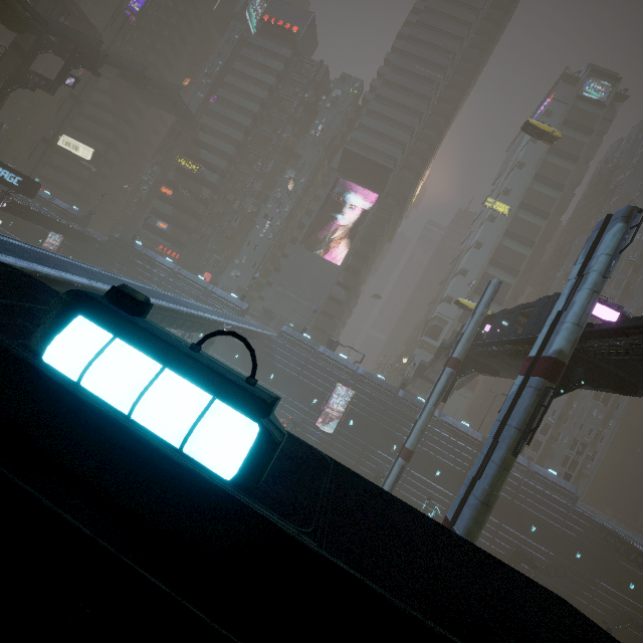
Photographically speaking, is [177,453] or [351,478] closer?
[177,453]

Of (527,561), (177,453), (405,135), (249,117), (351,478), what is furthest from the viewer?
(249,117)

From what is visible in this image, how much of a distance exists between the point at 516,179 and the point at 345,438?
59.0 metres

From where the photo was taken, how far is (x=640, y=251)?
176 ft

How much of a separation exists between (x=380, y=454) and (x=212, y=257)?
44833 millimetres

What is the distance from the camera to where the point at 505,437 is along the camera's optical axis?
14.6 metres

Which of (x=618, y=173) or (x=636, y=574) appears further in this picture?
(x=618, y=173)

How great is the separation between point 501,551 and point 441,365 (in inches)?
899

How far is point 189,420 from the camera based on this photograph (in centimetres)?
141

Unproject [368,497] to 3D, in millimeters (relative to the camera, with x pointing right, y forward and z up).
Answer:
(311, 2139, -1173)

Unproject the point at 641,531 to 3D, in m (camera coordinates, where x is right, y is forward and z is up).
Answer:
(55.21, 55.47, -36.31)

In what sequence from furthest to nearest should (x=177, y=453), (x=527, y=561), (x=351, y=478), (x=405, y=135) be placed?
(x=405, y=135)
(x=527, y=561)
(x=351, y=478)
(x=177, y=453)

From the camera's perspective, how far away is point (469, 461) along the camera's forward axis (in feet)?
130

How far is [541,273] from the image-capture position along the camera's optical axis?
251 feet

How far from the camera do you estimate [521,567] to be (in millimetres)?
37844

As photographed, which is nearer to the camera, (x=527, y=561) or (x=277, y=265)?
(x=527, y=561)

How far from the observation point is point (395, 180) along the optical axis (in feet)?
194

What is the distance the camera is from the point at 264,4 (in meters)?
73.6

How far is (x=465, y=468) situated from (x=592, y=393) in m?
29.7

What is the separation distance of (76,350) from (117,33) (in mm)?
82419

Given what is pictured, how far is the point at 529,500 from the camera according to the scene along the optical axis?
38562mm

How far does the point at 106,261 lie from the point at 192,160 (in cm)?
2512

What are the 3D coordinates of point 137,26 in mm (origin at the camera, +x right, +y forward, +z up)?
(-36001, 62781, 57582)
